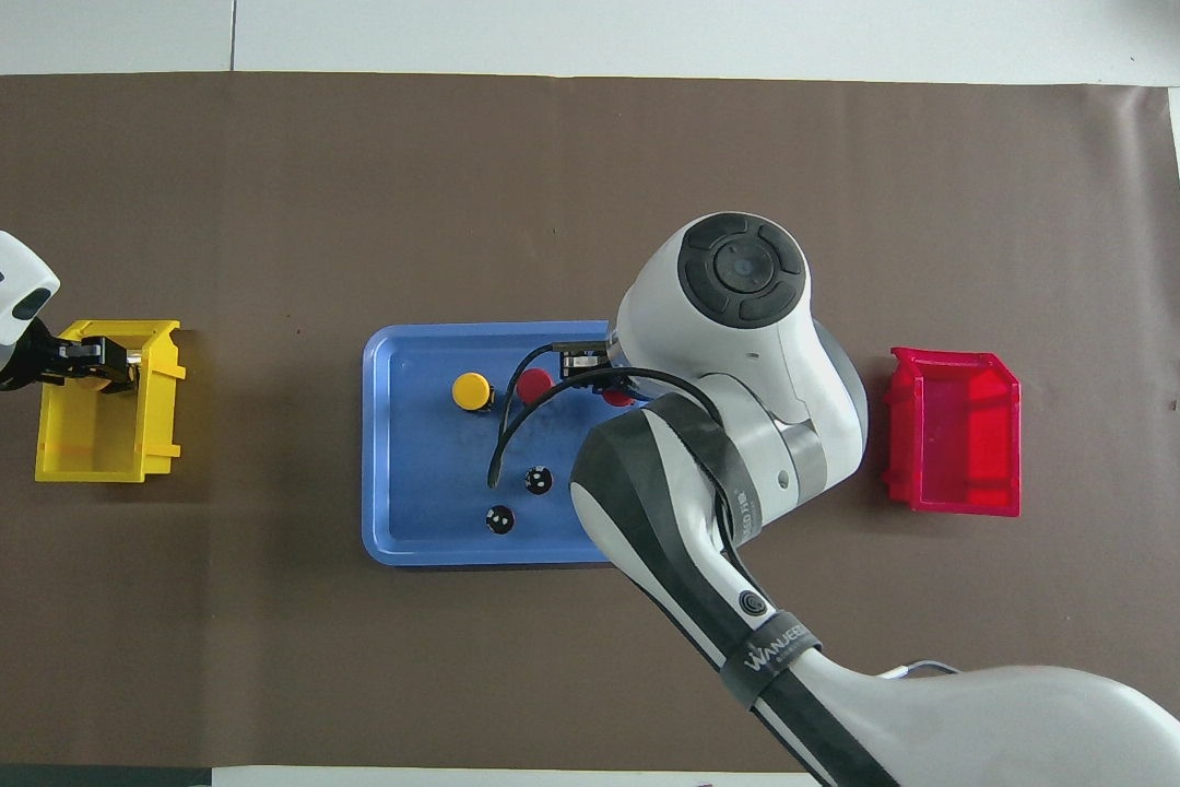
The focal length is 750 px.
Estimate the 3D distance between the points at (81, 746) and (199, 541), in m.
0.245
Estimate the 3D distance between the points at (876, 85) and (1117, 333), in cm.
39.8
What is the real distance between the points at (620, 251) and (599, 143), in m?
0.134
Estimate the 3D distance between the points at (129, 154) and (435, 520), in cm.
56.6
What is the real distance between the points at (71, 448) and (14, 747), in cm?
32.7
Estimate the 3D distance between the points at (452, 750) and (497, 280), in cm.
52.6
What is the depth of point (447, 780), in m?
0.813
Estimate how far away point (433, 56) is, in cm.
90.5
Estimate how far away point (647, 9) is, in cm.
91.5
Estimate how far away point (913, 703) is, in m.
0.338
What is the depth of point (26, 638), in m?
0.820
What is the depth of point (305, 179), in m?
0.886
